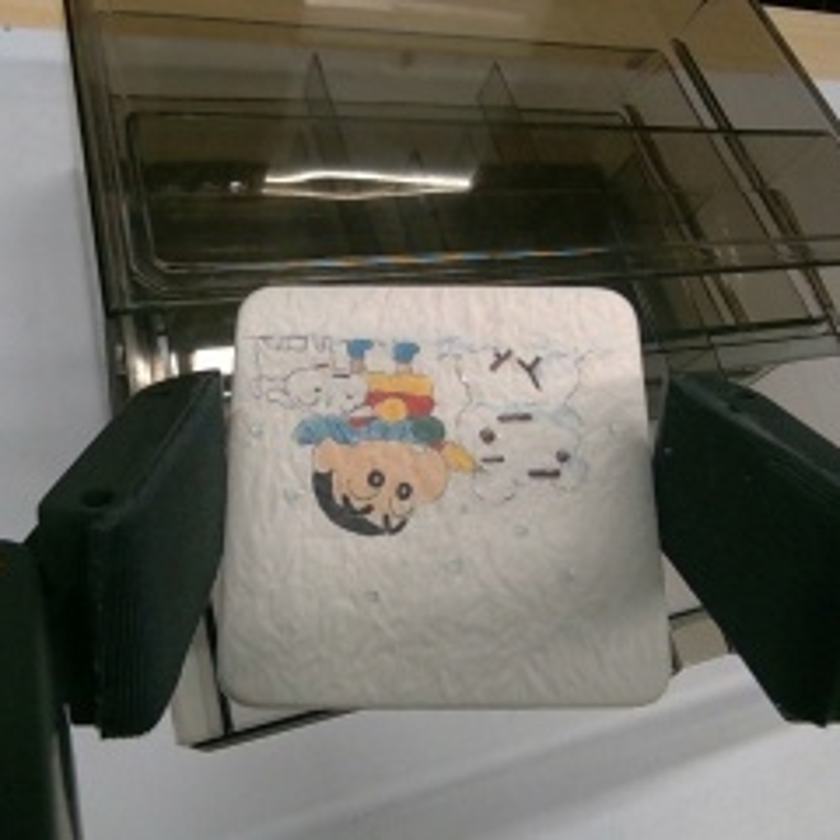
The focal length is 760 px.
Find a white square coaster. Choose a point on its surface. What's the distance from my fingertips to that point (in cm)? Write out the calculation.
Where the fingertips would meet: pixel (457, 470), depth ≈ 11.4 cm
White square coaster: pixel (439, 565), depth ≈ 9.5 cm
Forward = object depth - fingertip depth = 9.5 - 11.4 = -1.9 cm
Right of the fingertips ≈ -0.4 cm
Down from the fingertips ≈ 1.1 cm
Distance = √(forward² + right² + down²) = √((-1.9)² + (-0.4)² + 1.1²) = 2.2 cm
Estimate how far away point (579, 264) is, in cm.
18.3
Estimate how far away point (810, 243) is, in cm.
22.0
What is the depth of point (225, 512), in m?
0.10
